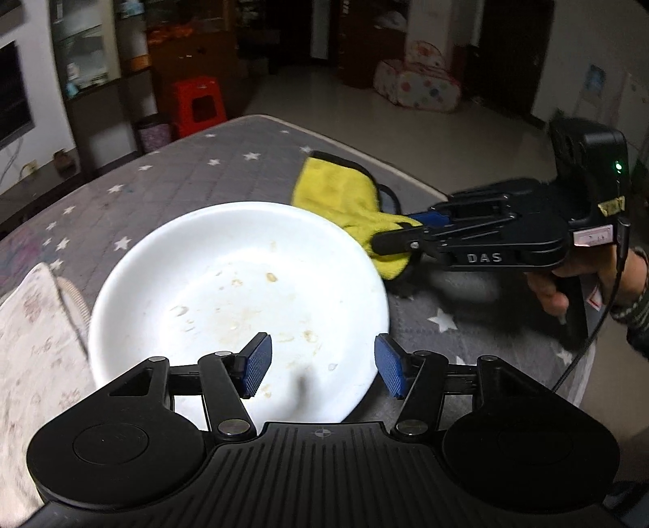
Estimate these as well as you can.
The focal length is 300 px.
**How far into the scene is the surface at 262,391, counting from the camera? Use m. A rough figure will do. Use a full sentence.**
The estimated depth of the surface at 262,391 from the camera is 0.2m.

**Estimate the distance from the camera to the surface at 501,70. Use m. A rough figure will do. Use a full sentence.**
The distance between the lens and the surface at 501,70 is 2.8m.

**If I'm looking through this camera, how far away is the surface at 523,158? Use m. A rough figure will do. Use a full sentence.**
The estimated depth of the surface at 523,158 from the camera is 2.2m.

**Is distance camera to the surface at 309,295 smaller than 0.19m? Yes or no?**
No.

**How far is the surface at 419,67 from where the picture was taken? Use m. A rough figure will do. Use a full sentence.**
The z-distance from the camera to the surface at 419,67 is 2.7m.

**Find the distance between the surface at 501,70 and the surface at 523,158. Use m. A rough figure will do. Use a full sentence.**
The actual distance between the surface at 501,70 and the surface at 523,158 is close to 1.8m.

**Which one is less deep in the scene, the surface at 189,84 or the surface at 328,380? Use a full sentence.**
Out of the surface at 189,84 and the surface at 328,380, closest to the camera is the surface at 328,380.

